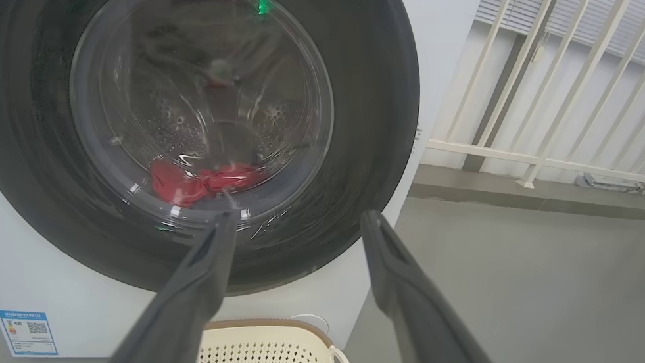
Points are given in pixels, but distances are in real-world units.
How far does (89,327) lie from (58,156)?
30.7cm

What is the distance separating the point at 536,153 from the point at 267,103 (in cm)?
175.8

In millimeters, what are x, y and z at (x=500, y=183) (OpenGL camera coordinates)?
(938, -16, -1737)

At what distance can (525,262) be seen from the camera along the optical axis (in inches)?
47.20

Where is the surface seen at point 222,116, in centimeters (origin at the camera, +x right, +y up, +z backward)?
(-14.3, 9.3, -45.1)

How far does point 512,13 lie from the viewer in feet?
4.501

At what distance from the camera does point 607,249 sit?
144.1 cm

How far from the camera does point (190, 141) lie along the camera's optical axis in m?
0.464

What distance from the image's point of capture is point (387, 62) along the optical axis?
350 mm

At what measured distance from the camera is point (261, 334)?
526 millimetres

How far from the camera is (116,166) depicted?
1.299 ft

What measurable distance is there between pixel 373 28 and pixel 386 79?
5.5 centimetres

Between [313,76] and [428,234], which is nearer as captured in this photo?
[313,76]

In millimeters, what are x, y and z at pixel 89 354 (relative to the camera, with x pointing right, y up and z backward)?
(-398, -297, -496)

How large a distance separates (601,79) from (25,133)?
2.121 metres

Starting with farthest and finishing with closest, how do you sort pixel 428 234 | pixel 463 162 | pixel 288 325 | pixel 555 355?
pixel 463 162, pixel 428 234, pixel 555 355, pixel 288 325

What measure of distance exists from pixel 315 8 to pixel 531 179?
1825 millimetres

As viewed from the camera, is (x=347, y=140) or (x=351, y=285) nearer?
(x=347, y=140)

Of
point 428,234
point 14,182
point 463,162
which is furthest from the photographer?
point 463,162

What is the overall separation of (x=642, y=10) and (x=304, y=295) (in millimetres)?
1920

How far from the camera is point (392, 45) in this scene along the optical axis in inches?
13.40

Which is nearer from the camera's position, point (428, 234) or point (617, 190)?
point (428, 234)

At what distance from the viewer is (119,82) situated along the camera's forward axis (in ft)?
1.262
